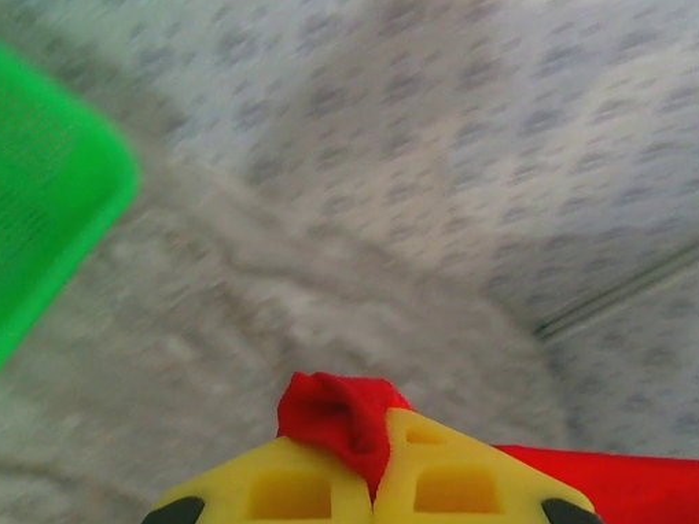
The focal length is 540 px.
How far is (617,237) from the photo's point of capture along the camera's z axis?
856 mm

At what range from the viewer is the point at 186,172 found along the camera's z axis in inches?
25.32

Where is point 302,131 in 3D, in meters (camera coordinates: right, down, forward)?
(-0.056, -0.157, 0.639)

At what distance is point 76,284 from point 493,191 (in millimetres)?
531

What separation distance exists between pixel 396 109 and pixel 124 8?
30.0 cm

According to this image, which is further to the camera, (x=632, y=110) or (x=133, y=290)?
(x=632, y=110)

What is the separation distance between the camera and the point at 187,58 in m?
0.552

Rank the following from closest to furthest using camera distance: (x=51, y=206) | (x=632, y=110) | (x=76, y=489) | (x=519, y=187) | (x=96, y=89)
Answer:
(x=76, y=489) < (x=51, y=206) < (x=96, y=89) < (x=632, y=110) < (x=519, y=187)

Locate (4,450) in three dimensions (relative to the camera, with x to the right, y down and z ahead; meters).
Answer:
(-0.247, 0.135, 0.394)

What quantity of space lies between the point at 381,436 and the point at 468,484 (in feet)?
0.044

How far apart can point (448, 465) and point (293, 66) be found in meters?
0.555

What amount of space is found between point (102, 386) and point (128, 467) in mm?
70

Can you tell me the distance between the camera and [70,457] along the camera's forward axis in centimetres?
41.8

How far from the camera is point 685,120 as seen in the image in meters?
0.664

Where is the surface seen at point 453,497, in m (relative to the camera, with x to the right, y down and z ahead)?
(0.014, 0.031, 0.072)

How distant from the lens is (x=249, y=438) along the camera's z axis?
52.0 cm

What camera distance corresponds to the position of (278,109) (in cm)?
61.2

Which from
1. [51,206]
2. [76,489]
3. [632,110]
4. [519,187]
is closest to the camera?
[76,489]

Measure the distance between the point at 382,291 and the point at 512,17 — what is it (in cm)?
39.1

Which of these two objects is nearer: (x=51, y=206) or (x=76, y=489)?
(x=76, y=489)

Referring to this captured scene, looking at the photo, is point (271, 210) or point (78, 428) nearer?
point (78, 428)

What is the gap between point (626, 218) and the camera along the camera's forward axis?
2.682 ft

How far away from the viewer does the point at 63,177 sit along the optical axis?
0.487 metres
